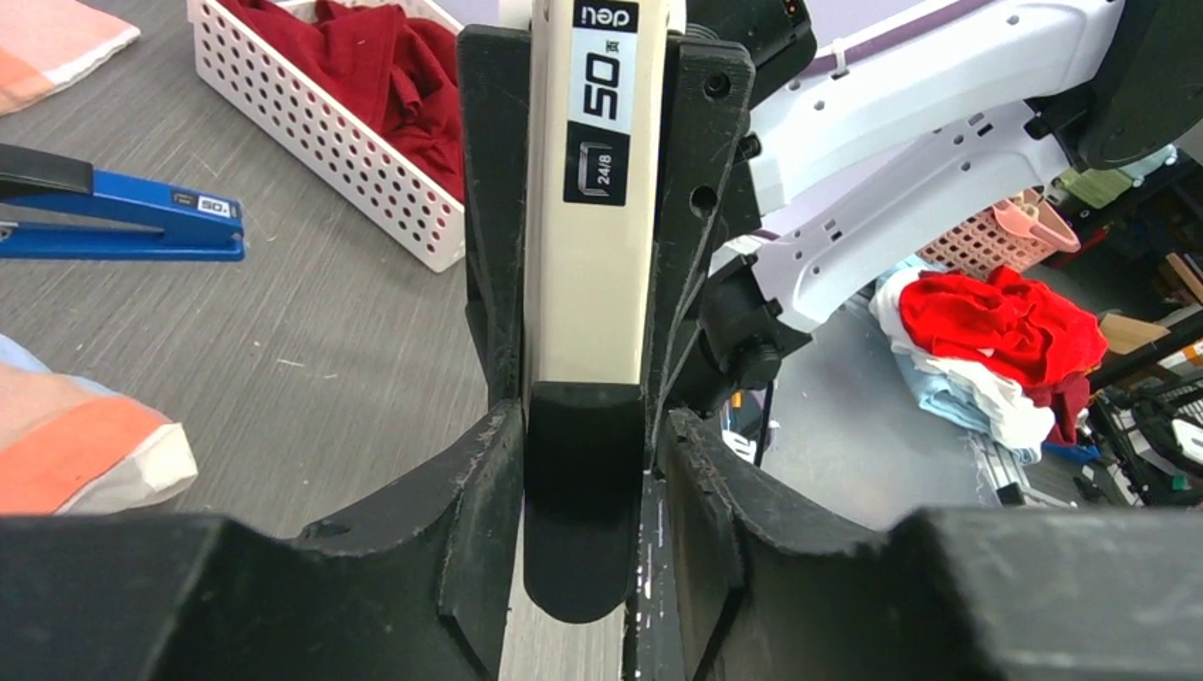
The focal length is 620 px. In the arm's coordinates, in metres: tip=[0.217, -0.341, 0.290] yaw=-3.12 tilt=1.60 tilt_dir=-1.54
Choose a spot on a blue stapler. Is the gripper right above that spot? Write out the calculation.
Blue stapler: at (182, 223)
Going straight down, the gripper lands at: (590, 417)
Offset right in the picture ≈ -0.190 m
Offset up in the picture ≈ 0.235 m
Picture right, in the arm's axes = (cos(yaw), sin(yaw)) = (cos(-3.12), sin(-3.12)) = (-1.000, -0.022)
Picture up, in the arm's axes = (-sin(yaw), cos(yaw)) = (0.022, -1.000)
Move = offset right · picture right + offset up · picture up = -0.190 · (-1.000, -0.022) + 0.235 · (0.022, -1.000) = (0.195, -0.231) m
New position = tip + move = (0.217, -0.341) + (0.195, -0.231) = (0.412, -0.572) m
Length of the move = √(0.195² + (-0.231)²) = 0.302 m
Lined up (within 0.02 m)? 0.302 ≥ 0.02, so no
